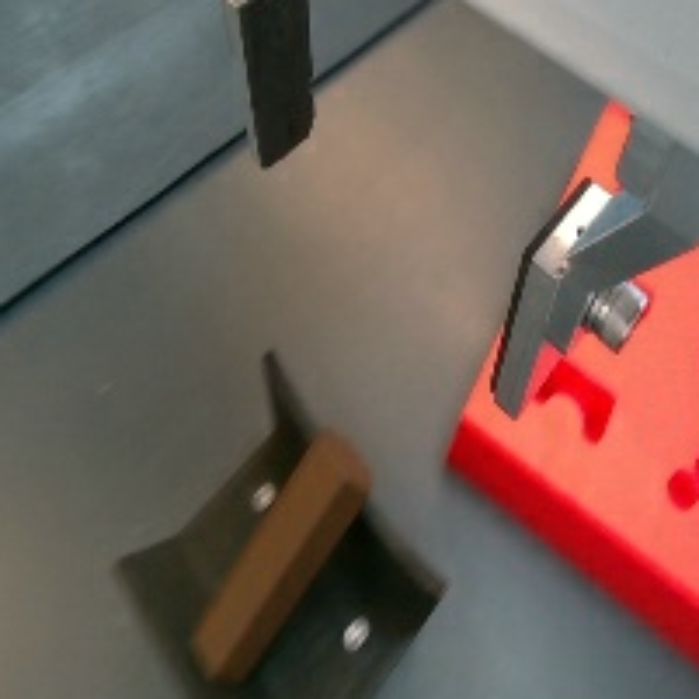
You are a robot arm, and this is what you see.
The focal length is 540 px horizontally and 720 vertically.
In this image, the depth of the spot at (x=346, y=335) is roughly 363 mm.
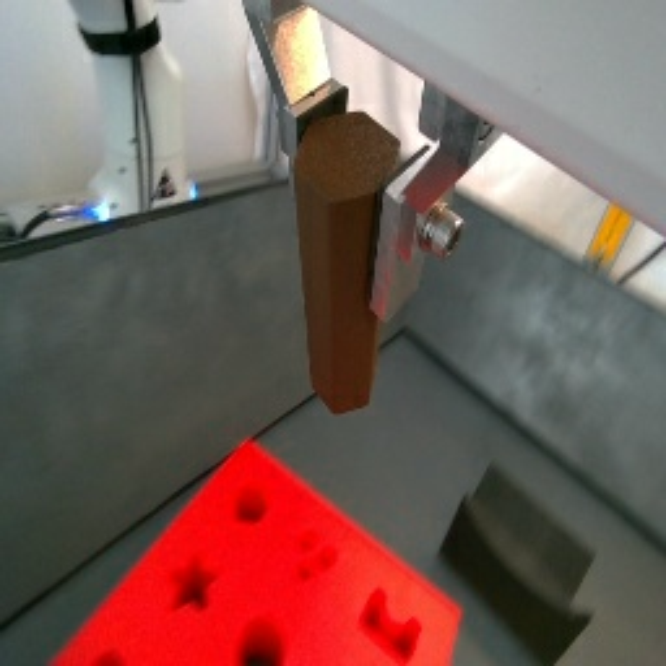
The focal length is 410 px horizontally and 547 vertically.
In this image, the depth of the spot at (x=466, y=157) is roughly 101 mm.
